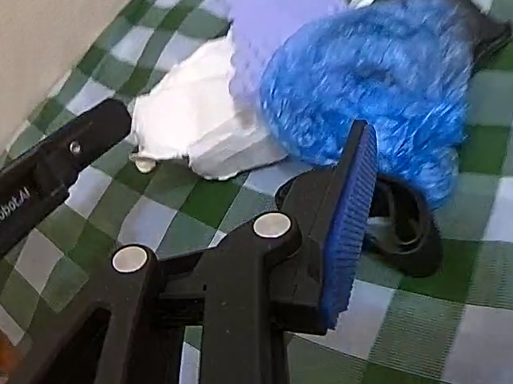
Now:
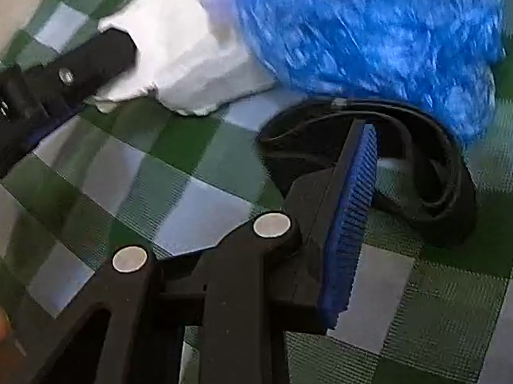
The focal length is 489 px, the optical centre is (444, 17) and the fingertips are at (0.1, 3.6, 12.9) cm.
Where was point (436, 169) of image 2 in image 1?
[411, 222]
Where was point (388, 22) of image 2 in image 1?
[375, 113]
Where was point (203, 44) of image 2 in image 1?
[228, 125]
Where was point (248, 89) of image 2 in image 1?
[265, 161]
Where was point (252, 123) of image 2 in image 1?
[267, 189]
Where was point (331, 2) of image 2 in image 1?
[332, 97]
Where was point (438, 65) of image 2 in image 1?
[414, 147]
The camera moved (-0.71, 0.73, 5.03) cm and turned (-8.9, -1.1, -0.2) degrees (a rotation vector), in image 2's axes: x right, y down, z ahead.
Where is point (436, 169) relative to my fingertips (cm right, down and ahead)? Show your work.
Same point in image 1: (411, 222)
Lens distortion: too large to triangulate
Depth ≈ 12.4 cm
Right of the camera = (x − centre x) × depth / focal length = (436 − 444) × 12.4 / 489 = -0.2 cm
Down from the camera = (y − centre y) × depth / focal length = (169 − 17) × 12.4 / 489 = 3.9 cm
Offset = (right, down, depth) − fingertips = (-0.2, 3.9, 12.4) − (0.1, 3.6, 12.9) = (-0.3, 0.3, -0.5) cm
Between the fingers? yes
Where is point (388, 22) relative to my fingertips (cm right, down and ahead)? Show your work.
Same point in image 1: (375, 113)
Lens distortion: too large to triangulate
Depth ≈ 16.0 cm
Right of the camera = (x − centre x) × depth / focal length = (388 − 444) × 16.0 / 489 = -1.8 cm
Down from the camera = (y − centre y) × depth / focal length = (22 − 17) × 16.0 / 489 = 0.2 cm
Offset = (right, down, depth) − fingertips = (-1.8, 0.2, 16.0) − (0.1, 3.6, 12.9) = (-1.9, -3.4, 3.1) cm
Between the fingers? no
